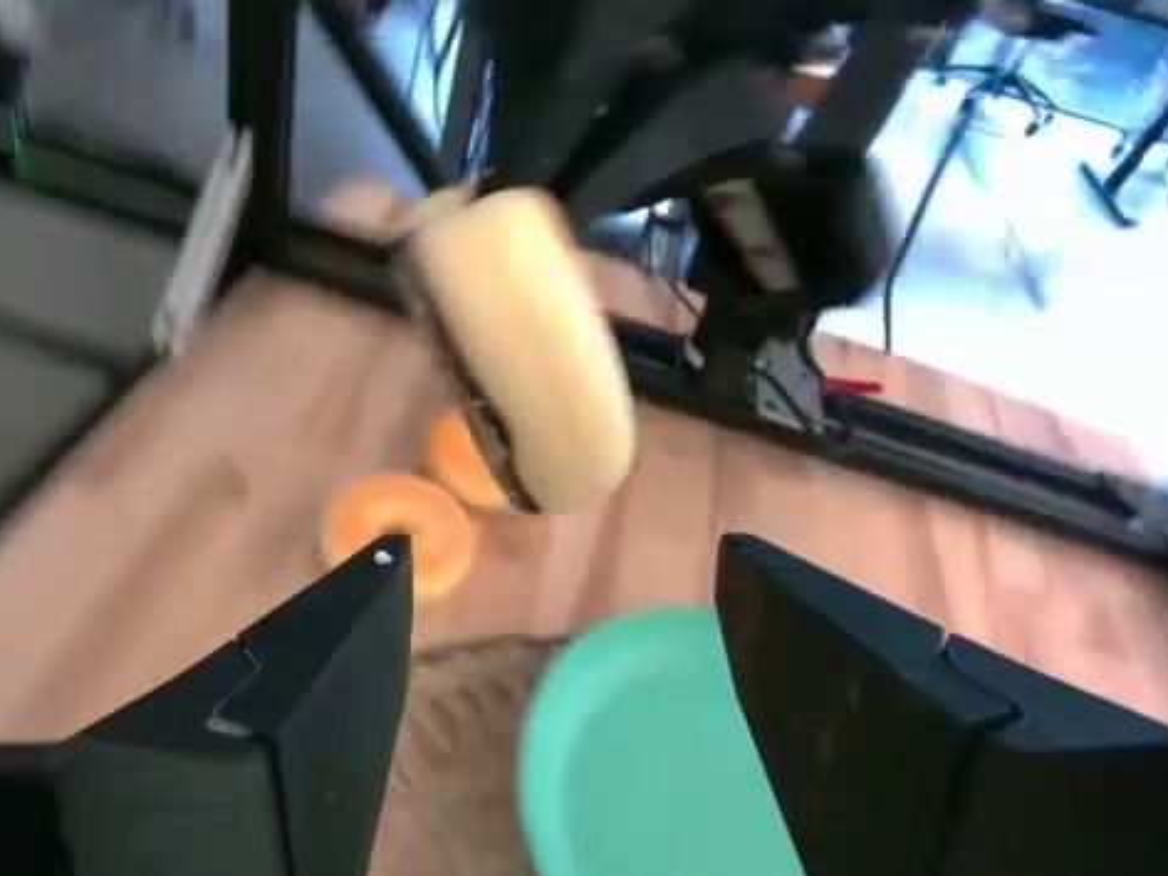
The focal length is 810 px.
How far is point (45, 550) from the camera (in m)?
0.427
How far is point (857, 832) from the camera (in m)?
0.076
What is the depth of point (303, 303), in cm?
62.5
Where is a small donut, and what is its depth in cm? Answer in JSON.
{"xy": [392, 506], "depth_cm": 47.0}
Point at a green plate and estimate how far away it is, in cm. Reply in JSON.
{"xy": [649, 812], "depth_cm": 38.3}
